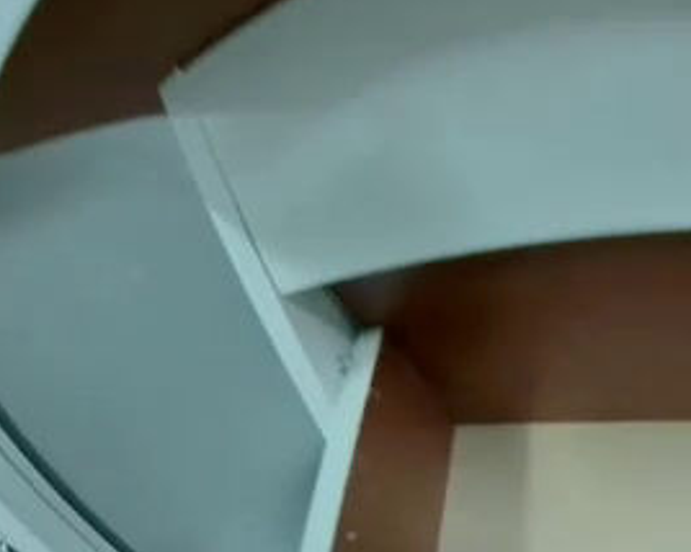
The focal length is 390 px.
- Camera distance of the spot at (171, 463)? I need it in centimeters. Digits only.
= 49.8
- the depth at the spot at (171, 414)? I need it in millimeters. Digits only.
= 527
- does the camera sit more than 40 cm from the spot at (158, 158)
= Yes
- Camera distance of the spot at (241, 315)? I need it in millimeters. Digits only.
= 695
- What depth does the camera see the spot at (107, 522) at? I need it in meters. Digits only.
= 0.381
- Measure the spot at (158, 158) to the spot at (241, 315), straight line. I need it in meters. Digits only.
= 0.278
